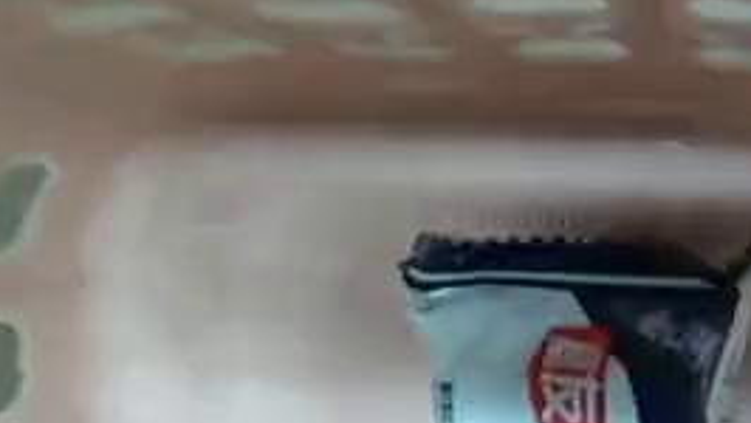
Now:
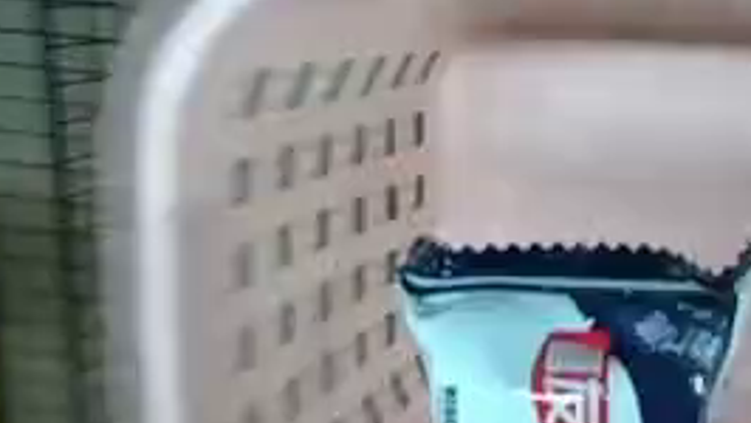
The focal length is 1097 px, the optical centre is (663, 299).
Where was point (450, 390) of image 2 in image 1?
moved
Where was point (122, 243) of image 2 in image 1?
out of view
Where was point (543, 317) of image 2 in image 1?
moved
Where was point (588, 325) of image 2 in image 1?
moved
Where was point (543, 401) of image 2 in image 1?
moved
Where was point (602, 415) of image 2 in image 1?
moved
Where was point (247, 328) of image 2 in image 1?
out of view
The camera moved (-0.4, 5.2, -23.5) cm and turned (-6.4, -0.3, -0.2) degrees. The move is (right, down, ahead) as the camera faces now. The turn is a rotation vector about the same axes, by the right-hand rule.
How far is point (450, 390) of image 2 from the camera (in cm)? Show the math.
In image 1: it moved, so can't triangulate
Depth ≈ 11.9 cm
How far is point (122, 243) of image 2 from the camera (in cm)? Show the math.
In image 1: out of view, so can't triangulate
Depth ≈ 24.1 cm
